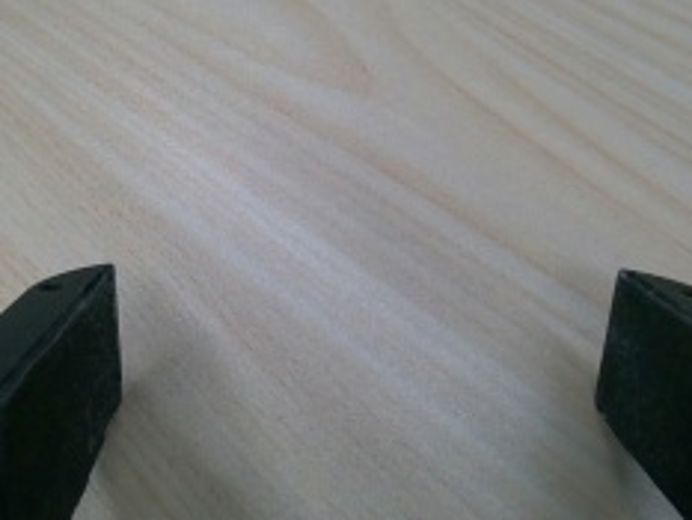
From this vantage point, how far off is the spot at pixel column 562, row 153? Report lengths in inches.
The depth is 5.3 in.
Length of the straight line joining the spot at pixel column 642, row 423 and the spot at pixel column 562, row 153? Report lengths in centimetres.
Straight line: 6.6 cm.
